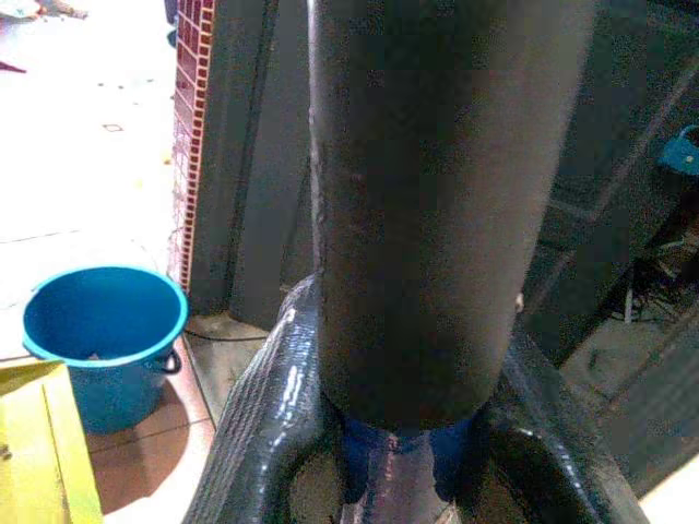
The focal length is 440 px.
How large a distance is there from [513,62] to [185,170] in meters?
0.968

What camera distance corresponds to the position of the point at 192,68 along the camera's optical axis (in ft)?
2.651

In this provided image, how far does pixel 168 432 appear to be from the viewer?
2.984ft

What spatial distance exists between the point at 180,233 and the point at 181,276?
0.115 meters

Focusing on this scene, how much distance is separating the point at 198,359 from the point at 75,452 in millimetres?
518

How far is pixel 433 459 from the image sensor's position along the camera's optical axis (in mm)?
65

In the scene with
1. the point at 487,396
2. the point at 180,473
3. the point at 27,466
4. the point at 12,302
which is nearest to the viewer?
the point at 487,396

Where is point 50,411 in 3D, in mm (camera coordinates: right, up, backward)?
(-391, -205, -574)

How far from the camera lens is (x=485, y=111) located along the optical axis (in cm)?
4.8

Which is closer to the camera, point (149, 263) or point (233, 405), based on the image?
point (233, 405)

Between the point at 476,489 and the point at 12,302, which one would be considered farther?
the point at 12,302

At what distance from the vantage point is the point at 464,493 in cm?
6.9

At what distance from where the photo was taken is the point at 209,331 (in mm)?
1152

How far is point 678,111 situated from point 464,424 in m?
0.928

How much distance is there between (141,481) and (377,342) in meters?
0.962

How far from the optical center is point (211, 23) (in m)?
0.744

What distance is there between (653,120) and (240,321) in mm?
1020

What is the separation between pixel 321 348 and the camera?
0.061 metres

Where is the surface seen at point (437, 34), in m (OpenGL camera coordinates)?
(0.009, 0.022, -0.045)

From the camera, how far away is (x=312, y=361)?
0.065m

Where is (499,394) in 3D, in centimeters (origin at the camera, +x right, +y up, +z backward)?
(2.1, -2.0, -6.2)

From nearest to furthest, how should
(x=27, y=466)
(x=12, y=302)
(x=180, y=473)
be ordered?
(x=27, y=466), (x=180, y=473), (x=12, y=302)

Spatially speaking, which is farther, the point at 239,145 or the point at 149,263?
the point at 149,263
